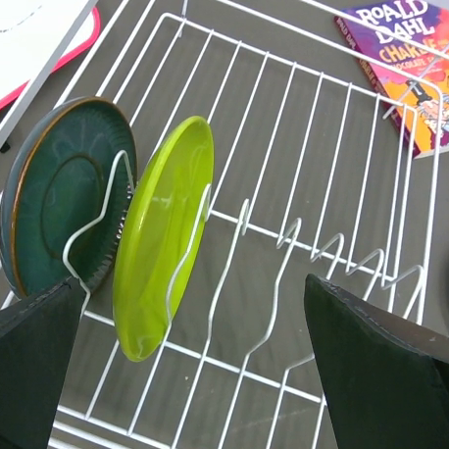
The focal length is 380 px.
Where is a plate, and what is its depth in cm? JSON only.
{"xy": [158, 229], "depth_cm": 19.9}
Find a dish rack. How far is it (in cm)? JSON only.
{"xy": [382, 272], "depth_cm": 34.0}
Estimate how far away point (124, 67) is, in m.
0.372
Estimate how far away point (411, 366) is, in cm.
7.5
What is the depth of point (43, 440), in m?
0.114
